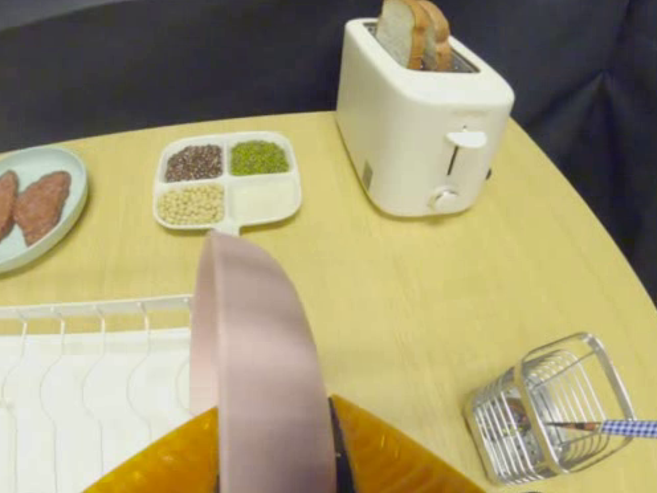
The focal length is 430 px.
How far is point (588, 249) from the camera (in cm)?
38.5
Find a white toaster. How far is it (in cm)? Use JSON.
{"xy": [424, 115], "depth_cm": 32.7}
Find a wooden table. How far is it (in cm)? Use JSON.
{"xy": [408, 308], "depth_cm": 36.1}
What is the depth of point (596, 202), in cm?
78.6
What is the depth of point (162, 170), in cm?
50.0
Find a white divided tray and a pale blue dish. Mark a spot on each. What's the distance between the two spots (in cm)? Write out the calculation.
White divided tray: pixel (227, 183), depth: about 47.5 cm
Pale blue dish: pixel (13, 208), depth: about 44.5 cm
Gap in the image plane: about 26.8 cm
Depth gap = 47.5 - 44.5 = 3.0 cm
Straight-line distance = sqrt(gap in the image plane^2 + depth gap^2) = sqrt(26.8^2 + 3.0^2) = 27.0 cm
